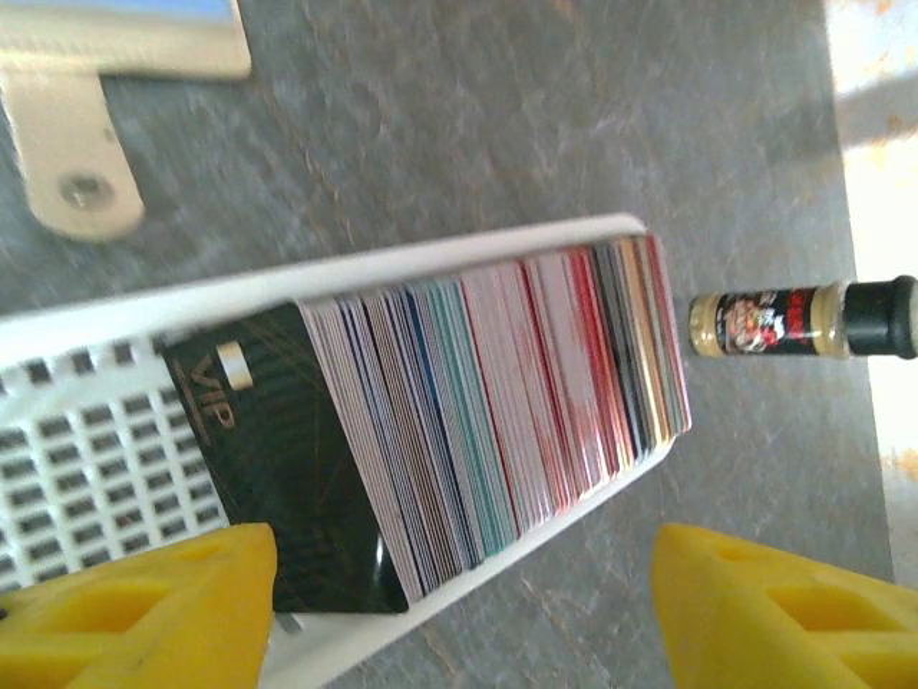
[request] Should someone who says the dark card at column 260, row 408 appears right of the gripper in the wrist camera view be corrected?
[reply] yes
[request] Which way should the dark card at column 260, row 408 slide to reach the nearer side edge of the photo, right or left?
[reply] left
